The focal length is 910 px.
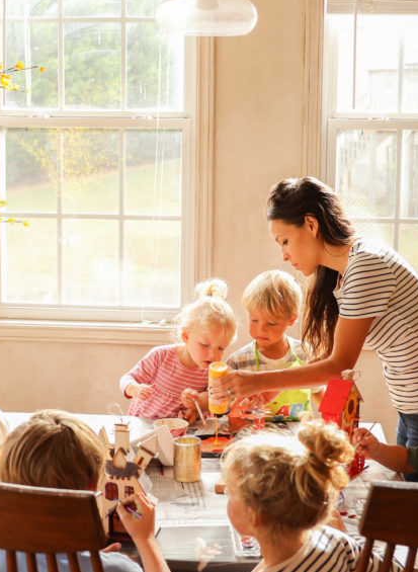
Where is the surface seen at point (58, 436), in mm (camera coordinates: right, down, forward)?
(-256, 252, 1578)

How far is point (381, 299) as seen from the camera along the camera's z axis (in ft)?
7.91

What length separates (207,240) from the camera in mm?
3291

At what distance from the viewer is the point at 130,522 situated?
179cm

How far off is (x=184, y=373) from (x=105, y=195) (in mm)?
896

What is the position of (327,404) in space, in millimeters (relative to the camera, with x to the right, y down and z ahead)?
(287, 282, 2266)

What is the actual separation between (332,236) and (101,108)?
1.24m

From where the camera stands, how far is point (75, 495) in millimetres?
1256

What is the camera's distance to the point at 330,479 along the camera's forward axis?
5.38 feet

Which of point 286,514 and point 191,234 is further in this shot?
point 191,234

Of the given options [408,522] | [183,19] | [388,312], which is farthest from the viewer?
[388,312]

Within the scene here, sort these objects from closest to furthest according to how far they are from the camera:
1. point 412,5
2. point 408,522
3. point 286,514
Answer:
point 408,522 → point 286,514 → point 412,5

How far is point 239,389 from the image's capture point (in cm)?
244

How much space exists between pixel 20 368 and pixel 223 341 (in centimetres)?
108

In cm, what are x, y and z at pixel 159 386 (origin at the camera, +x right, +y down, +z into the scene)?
(-16, 31, 288)

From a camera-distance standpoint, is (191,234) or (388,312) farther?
(191,234)

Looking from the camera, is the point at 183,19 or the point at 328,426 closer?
the point at 328,426

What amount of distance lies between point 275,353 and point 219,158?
0.79 metres

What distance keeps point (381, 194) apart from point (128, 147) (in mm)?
961

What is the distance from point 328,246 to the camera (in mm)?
2537

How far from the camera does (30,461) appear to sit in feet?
5.16

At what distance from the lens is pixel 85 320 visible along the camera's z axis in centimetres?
346

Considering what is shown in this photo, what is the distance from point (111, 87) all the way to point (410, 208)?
1.20 metres
